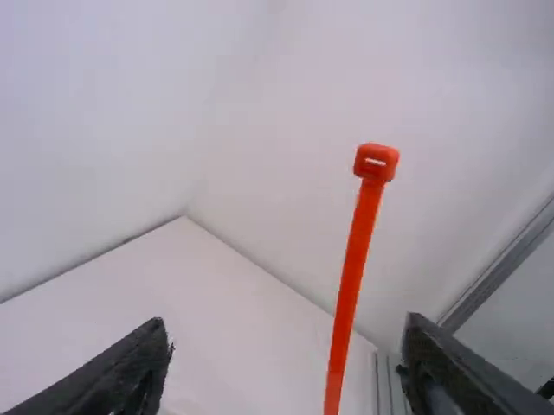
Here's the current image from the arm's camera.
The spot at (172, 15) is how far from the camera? Roughly 52.8 cm.
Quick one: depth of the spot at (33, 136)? The camera is 42.2 cm from the spot at (33, 136).
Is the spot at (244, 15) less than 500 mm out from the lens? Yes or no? no
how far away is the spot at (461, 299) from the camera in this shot It's roughly 86.6 cm from the lens.
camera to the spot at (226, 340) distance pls Around 69.0 cm.
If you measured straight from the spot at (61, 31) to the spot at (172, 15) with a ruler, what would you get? About 19.8 cm apart.
